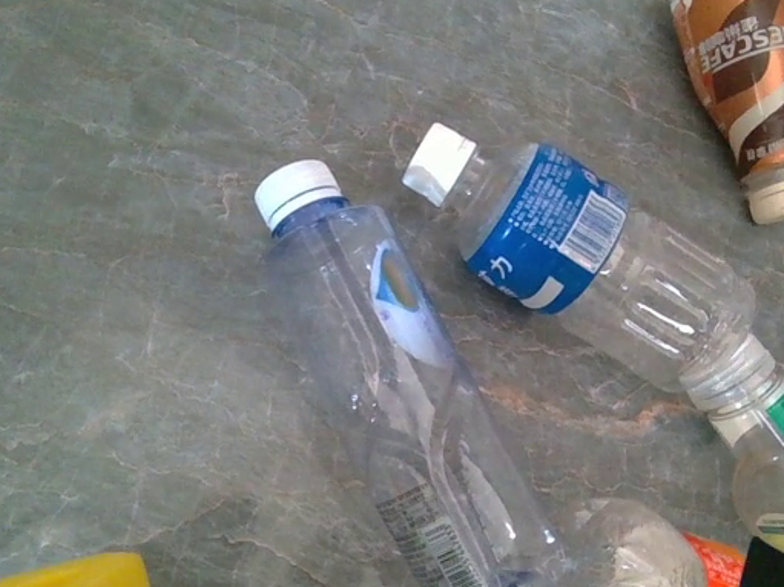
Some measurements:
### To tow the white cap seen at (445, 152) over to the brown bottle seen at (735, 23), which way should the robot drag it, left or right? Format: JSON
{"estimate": "right"}

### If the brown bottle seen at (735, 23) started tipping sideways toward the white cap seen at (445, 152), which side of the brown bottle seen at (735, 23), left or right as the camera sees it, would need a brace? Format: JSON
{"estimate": "left"}

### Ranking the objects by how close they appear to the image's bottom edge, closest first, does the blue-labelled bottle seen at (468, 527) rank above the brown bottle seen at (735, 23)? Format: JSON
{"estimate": "yes"}

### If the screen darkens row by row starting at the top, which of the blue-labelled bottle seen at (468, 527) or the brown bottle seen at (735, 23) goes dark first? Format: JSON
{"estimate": "the brown bottle"}

